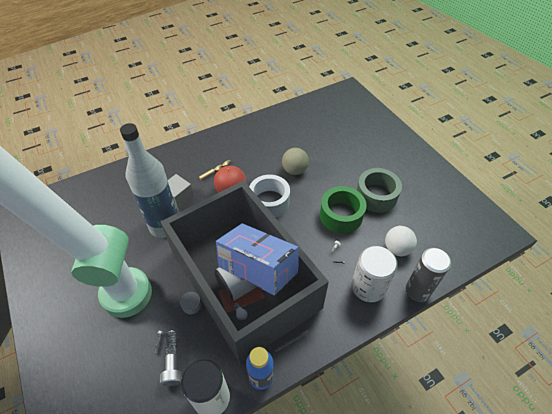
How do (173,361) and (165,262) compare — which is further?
(165,262)

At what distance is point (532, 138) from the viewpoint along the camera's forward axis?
7.451 ft

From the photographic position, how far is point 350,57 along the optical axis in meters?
2.765

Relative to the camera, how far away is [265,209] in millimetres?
851

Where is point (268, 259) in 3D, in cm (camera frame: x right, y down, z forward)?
(-1.3, 9.4, 73.2)

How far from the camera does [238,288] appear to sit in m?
0.805

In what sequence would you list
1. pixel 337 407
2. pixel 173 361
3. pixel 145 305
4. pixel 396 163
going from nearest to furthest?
1. pixel 173 361
2. pixel 145 305
3. pixel 396 163
4. pixel 337 407

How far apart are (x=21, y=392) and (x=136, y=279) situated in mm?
1028

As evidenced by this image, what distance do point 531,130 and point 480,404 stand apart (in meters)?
1.601

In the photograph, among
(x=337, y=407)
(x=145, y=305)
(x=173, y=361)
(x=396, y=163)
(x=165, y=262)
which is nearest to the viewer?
(x=173, y=361)

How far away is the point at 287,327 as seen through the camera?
0.789 meters

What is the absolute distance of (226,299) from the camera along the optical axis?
853 mm

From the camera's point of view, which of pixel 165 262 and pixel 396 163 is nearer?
pixel 165 262

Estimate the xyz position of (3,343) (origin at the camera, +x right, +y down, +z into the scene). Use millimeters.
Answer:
(-1060, 529, 1581)

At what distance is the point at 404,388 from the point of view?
1.473 m

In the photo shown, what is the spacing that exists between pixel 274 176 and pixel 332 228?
190 millimetres

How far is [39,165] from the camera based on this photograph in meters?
2.163

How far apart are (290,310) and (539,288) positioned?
1465mm

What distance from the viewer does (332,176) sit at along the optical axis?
42.03 inches

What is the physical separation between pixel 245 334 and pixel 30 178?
0.408m

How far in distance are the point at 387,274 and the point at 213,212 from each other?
0.387 metres

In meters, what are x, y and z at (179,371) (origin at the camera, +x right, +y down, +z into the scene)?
(-0.175, 0.300, 0.742)

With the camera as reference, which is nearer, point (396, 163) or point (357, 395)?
point (396, 163)
